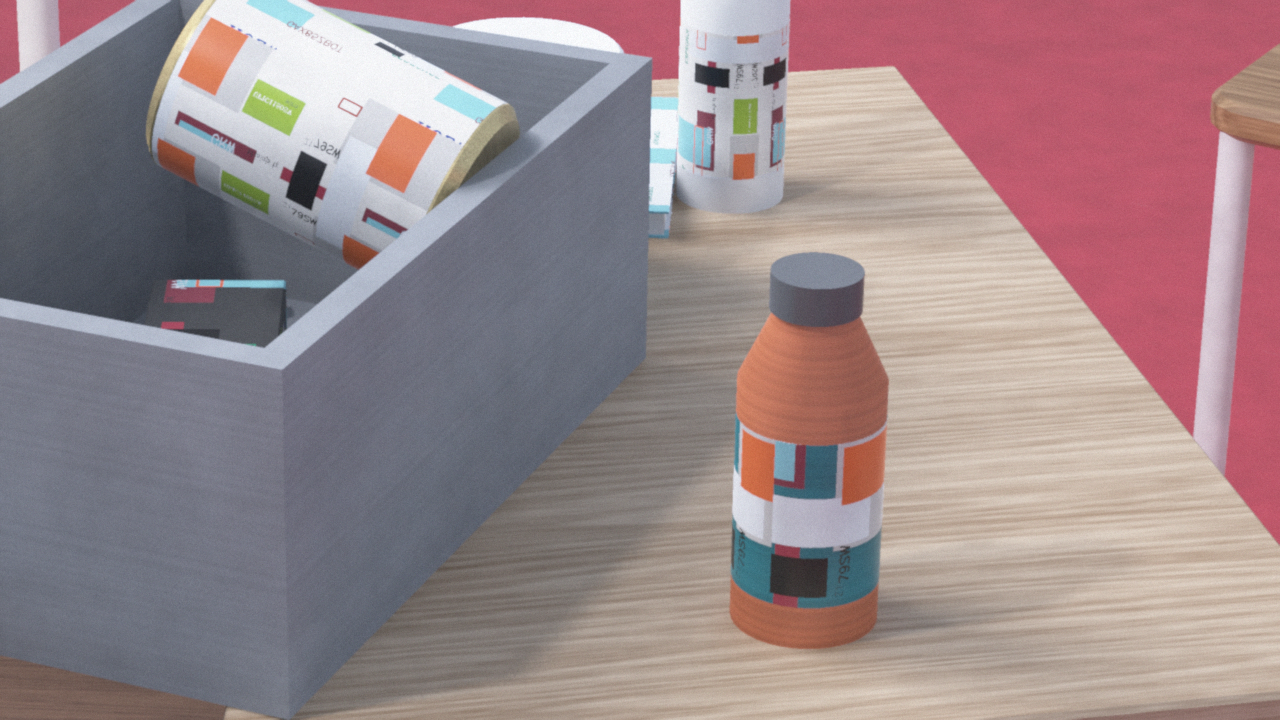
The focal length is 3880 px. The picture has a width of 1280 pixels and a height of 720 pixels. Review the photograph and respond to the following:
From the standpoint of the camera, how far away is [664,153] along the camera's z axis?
1.625m

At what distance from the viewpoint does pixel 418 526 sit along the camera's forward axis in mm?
1280

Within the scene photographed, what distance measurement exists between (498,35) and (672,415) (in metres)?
0.155

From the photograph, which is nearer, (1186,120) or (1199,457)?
(1199,457)

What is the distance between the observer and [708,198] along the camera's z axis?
5.236 feet

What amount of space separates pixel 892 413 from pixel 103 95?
312 millimetres

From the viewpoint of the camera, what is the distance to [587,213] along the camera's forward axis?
137.7 cm

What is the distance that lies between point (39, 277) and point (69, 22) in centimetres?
315.8

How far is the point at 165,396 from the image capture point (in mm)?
1178

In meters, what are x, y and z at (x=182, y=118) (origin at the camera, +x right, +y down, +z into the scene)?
(-0.155, -0.082, 1.309)

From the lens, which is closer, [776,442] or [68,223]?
[776,442]

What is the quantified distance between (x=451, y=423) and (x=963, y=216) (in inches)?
14.71

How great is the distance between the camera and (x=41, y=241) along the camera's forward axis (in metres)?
1.398

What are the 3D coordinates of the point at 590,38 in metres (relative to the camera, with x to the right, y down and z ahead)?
(-0.019, -0.125, 1.504)

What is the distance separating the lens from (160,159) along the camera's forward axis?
4.360 feet

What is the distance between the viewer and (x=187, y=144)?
1.313m
